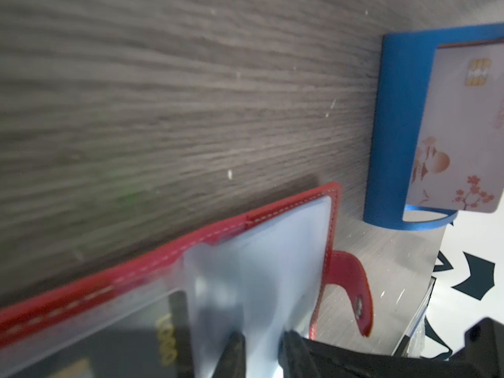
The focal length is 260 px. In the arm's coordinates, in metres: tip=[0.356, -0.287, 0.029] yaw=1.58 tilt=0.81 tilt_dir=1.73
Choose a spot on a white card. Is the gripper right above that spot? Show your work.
White card: pixel (488, 78)
Going straight down, the gripper lands at: (251, 346)
Offset right in the image ≈ 0.129 m
Offset up in the image ≈ 0.090 m
Image right, in the arm's axes = (cos(yaw), sin(yaw)) = (cos(1.58), sin(1.58)) = (-0.009, 1.000)
Image up, in the arm's axes = (-sin(yaw), cos(yaw)) = (-1.000, -0.009)
Move = offset right × image right + offset up × image up = 0.129 × (-0.009, 1.000) + 0.090 × (-1.000, -0.009) = (-0.091, 0.128) m
Goal = tip + move = (0.356, -0.287) + (-0.091, 0.128) = (0.265, -0.159) m
Length of the move = √((-0.091)² + 0.128²) = 0.157 m
Lined up (within 0.02 m)? 0.157 ≥ 0.02, so no
